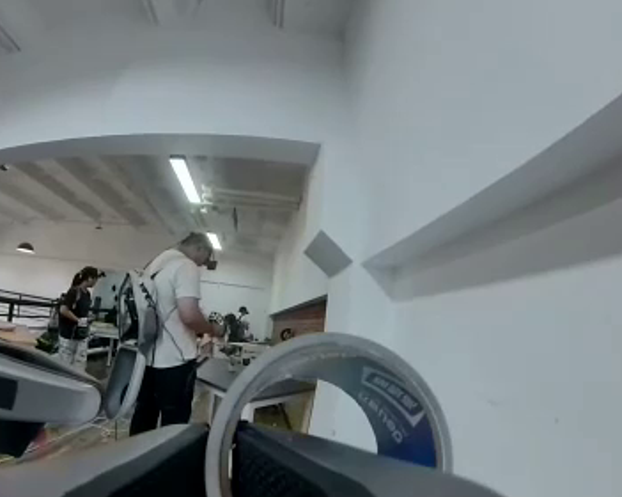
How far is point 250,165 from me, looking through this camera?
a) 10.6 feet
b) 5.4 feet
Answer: a
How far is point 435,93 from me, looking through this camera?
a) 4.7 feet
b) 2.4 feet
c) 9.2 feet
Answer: b
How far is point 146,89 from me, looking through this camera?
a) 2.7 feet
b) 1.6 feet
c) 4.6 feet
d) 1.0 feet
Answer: c
